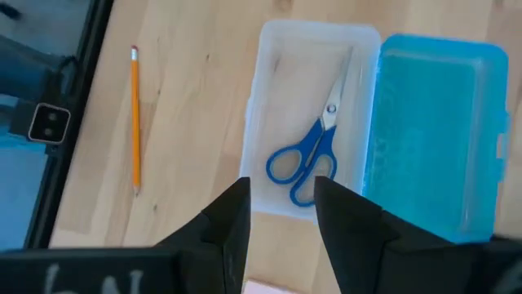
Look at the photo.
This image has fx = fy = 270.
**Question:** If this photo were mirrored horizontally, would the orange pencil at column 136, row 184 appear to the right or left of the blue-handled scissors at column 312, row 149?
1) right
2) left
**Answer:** 1)

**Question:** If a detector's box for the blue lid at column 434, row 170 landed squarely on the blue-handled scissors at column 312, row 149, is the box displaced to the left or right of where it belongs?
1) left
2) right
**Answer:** 1)

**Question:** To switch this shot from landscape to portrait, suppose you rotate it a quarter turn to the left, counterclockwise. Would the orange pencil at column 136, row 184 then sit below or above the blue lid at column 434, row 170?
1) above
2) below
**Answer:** 2)

